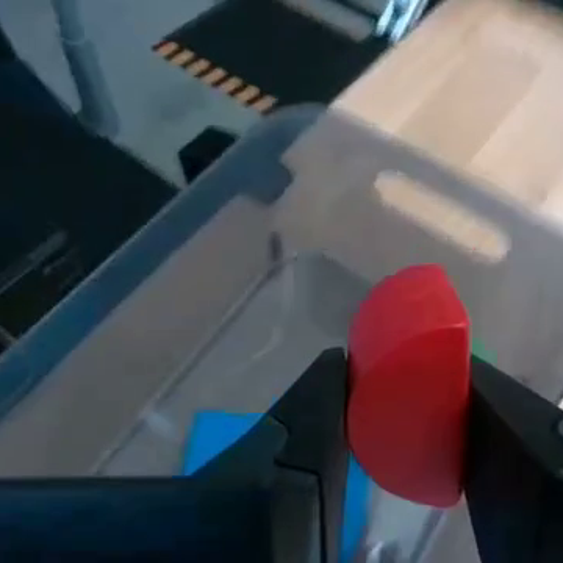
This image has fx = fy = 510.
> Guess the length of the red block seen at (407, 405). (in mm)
45
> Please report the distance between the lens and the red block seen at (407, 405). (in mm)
87
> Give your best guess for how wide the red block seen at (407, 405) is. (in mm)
20
